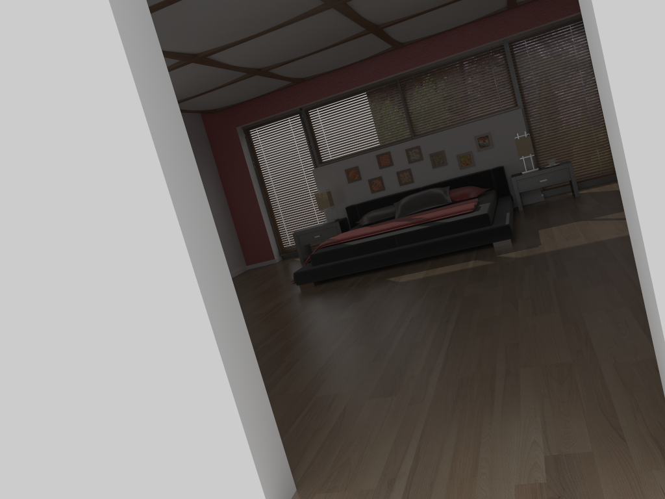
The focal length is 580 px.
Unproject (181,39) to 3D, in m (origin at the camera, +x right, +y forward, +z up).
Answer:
(-1.16, 4.42, 1.61)

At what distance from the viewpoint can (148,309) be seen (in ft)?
5.96

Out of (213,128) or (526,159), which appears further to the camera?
(213,128)

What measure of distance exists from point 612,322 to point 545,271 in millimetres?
1251

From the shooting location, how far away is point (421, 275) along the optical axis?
196 inches

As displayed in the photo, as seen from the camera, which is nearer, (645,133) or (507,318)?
(645,133)

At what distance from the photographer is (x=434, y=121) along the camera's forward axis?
7.82m

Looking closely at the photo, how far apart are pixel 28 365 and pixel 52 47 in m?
1.08

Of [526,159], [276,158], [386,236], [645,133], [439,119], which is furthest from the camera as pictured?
[276,158]

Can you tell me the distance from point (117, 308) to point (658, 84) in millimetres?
1627

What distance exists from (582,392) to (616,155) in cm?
106

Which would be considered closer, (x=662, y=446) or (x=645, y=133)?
(x=645, y=133)

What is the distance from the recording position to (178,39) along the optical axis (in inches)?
174

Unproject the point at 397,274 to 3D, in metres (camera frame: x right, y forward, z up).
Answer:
(0.59, 5.30, -0.23)

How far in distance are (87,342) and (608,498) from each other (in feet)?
5.36

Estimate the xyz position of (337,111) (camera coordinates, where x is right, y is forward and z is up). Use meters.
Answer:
(0.07, 8.19, 1.96)

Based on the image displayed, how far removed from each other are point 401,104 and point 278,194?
2272mm

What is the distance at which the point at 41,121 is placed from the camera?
1792 millimetres

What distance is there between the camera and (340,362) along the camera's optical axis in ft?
10.7

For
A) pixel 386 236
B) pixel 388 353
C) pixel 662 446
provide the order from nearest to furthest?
1. pixel 662 446
2. pixel 388 353
3. pixel 386 236

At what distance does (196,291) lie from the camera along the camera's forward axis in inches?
68.9

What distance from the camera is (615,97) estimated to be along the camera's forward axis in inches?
51.6

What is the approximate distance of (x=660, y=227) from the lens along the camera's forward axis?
1338 mm
